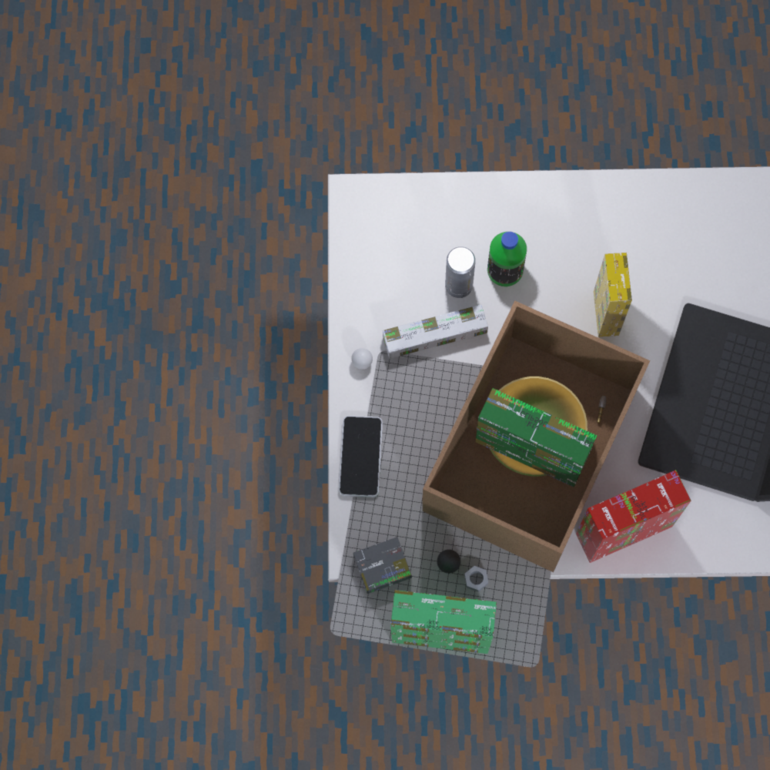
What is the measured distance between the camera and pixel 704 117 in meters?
3.88

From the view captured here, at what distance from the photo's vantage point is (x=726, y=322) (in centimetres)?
297.5

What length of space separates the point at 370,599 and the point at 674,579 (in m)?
0.97

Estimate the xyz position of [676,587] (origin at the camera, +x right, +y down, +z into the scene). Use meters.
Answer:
(0.648, 0.451, 3.543)

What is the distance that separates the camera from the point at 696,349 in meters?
2.96

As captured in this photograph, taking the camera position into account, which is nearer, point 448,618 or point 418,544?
point 448,618

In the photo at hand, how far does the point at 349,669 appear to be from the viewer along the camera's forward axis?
350.1cm

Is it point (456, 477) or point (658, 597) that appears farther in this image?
point (658, 597)

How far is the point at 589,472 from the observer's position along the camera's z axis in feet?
9.52

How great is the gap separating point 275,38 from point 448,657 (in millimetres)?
1591

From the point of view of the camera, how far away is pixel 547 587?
284.2 centimetres

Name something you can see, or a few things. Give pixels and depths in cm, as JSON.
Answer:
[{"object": "can", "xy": [460, 272], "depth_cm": 288.5}]

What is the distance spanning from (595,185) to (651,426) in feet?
1.62

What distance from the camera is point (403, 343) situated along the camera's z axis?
2944 millimetres

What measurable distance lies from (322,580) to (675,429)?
99.8 centimetres

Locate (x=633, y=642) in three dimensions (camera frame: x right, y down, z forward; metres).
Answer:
(0.546, 0.567, 3.508)

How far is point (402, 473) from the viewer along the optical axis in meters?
2.91

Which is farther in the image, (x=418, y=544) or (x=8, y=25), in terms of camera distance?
(x=8, y=25)
